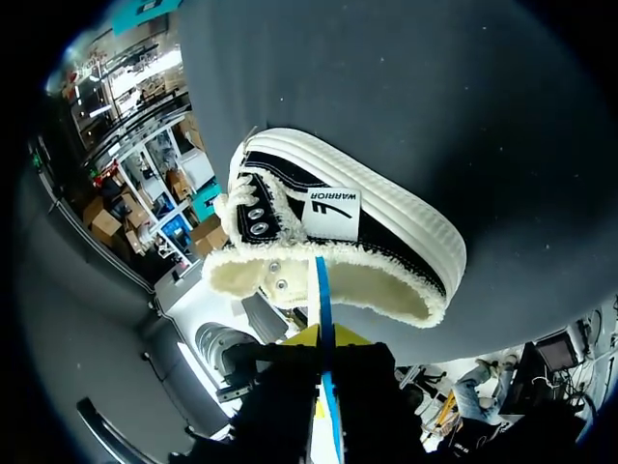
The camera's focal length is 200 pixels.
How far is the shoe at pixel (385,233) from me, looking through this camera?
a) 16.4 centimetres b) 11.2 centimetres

b

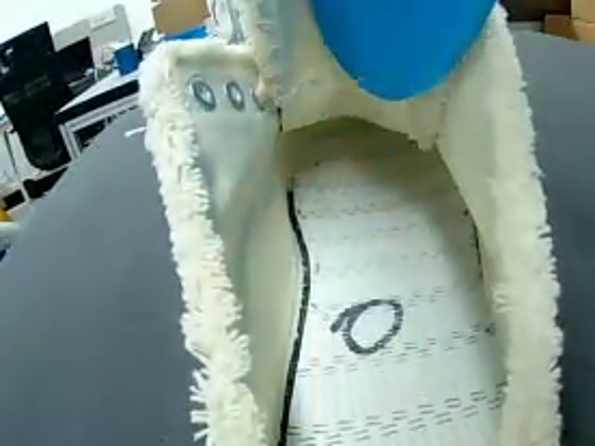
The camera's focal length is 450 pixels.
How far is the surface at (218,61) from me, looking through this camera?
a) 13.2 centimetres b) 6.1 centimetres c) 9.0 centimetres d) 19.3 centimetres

a

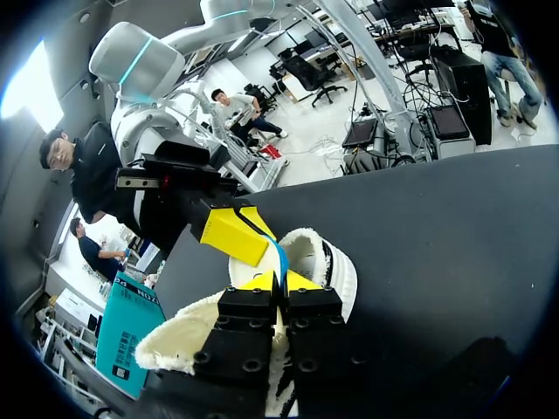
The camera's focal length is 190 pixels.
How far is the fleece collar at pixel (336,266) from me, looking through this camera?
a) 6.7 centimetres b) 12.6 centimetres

b

